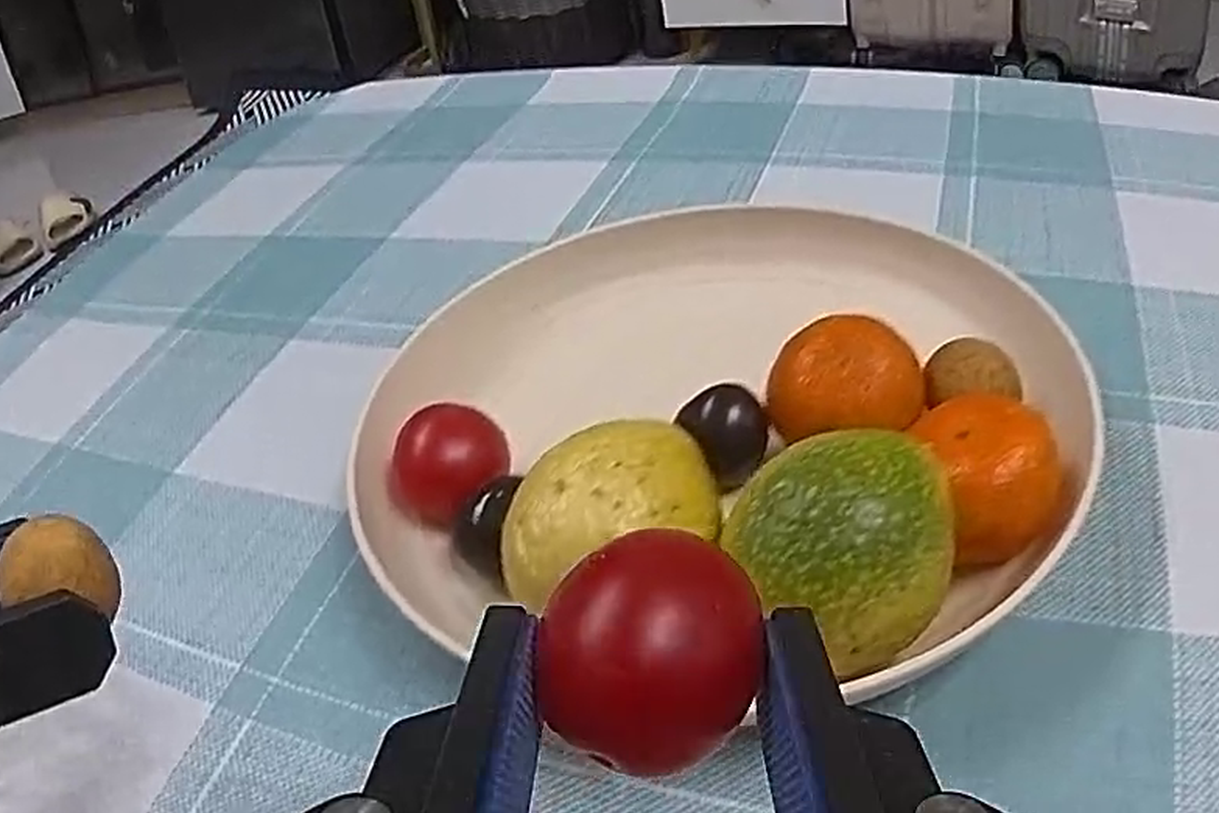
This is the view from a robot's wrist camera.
Prompt: How far should the jaws open to grab the tomato? I need it in m.
Response: ~0.028 meters

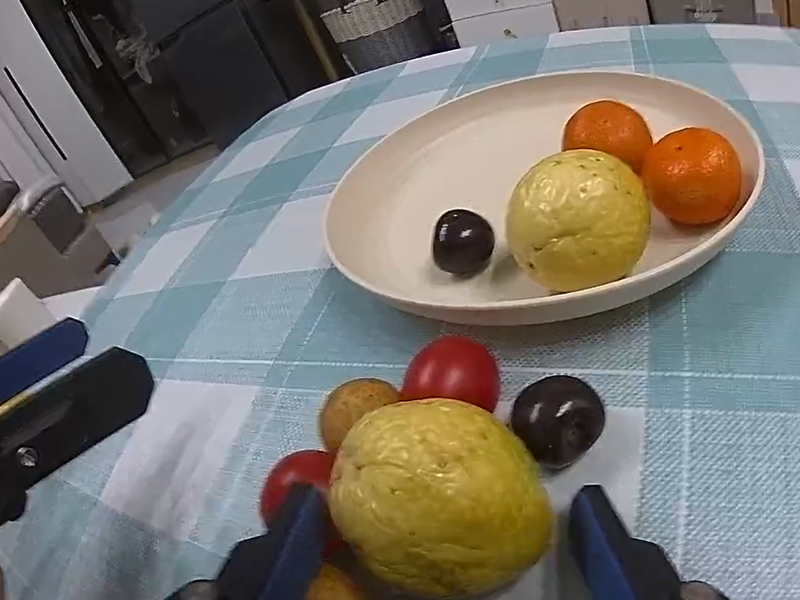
Prompt: How far should the jaws open to grab the dark plum? I need it in m.
Response: ~0.024 meters

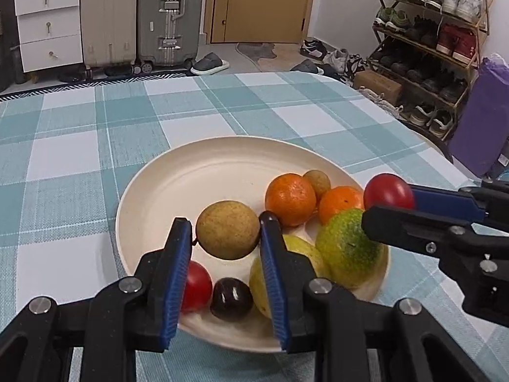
Prompt: How far should the jaws open to grab the brown round fruit? I need it in m.
Response: ~0.025 meters

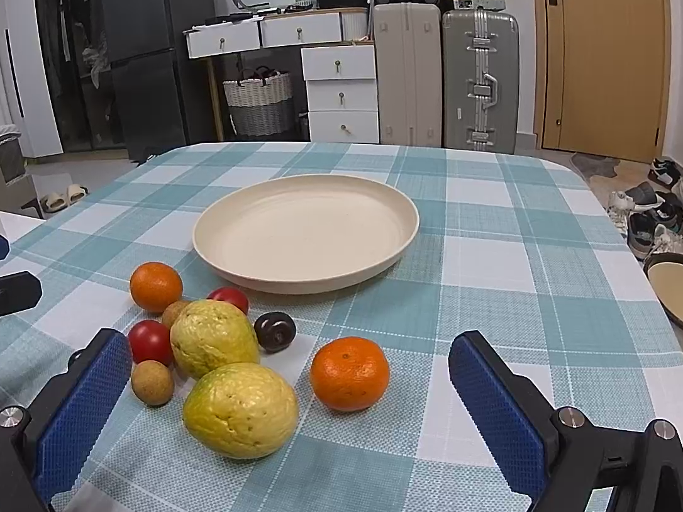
Prompt: How far should the jaws open to grab the orange? I need it in m.
Response: ~0.040 meters

